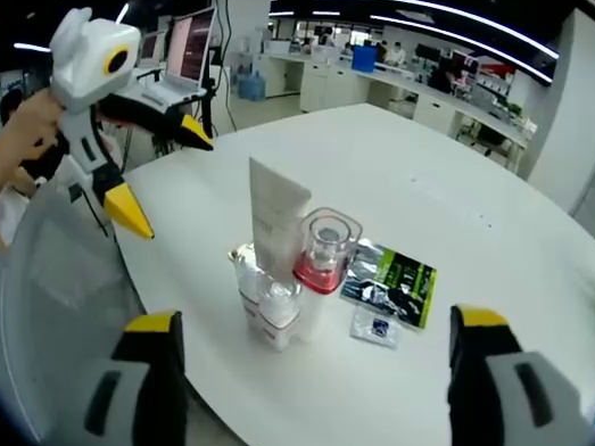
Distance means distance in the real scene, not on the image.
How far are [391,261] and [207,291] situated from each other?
270mm

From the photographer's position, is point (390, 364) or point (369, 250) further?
point (369, 250)

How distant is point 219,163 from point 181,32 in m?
0.525

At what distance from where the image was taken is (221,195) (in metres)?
0.437

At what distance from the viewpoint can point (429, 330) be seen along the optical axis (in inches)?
10.24

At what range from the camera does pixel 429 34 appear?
333.9 cm

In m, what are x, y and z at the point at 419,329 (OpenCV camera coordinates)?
(0.155, 0.143, 0.262)

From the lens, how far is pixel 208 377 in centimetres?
21.0

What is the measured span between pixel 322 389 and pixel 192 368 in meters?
0.143

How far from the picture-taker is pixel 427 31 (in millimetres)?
3314

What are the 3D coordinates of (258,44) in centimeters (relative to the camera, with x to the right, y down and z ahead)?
(-68.9, -282.7, 303.1)

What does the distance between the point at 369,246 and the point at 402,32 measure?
5.744m

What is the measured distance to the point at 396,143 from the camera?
70.0 cm

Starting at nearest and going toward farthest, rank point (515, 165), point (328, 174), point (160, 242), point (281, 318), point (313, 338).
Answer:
point (281, 318) → point (313, 338) → point (160, 242) → point (328, 174) → point (515, 165)

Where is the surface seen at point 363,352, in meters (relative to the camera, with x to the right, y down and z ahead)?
(0.074, 0.153, 0.244)

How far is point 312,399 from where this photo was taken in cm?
20.2

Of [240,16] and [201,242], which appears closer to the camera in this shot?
[201,242]

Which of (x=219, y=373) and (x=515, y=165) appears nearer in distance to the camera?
(x=219, y=373)

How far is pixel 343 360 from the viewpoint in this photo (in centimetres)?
23.8

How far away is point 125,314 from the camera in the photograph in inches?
9.65

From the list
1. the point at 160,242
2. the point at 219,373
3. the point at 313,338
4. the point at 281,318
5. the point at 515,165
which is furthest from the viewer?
the point at 515,165

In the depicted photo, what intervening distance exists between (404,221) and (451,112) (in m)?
2.032

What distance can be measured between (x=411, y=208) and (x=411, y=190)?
7.4 cm
